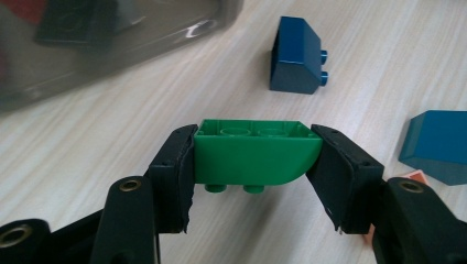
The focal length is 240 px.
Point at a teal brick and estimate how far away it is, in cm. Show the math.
Pixel: (437, 144)
Edge pixels: (432, 110), (432, 176)
Span in the image = 176 - 110 = 66 px
Actual span ~ 3.8 cm
Depth = focal length * actual span / span in the image = 240 * 3.8 / 66 = 13.8 cm
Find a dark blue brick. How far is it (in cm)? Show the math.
Pixel: (296, 54)
Edge pixels: (298, 92), (302, 18)
Span in the image = sqrt((302 - 298)**2 + (92 - 18)**2) = 74 px
Actual span ~ 4.3 cm
Depth = focal length * actual span / span in the image = 240 * 4.3 / 74 = 13.9 cm
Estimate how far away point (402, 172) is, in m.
0.14
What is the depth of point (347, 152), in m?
0.08
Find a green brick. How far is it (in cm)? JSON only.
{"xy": [250, 153], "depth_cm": 8.1}
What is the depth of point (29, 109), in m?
0.15
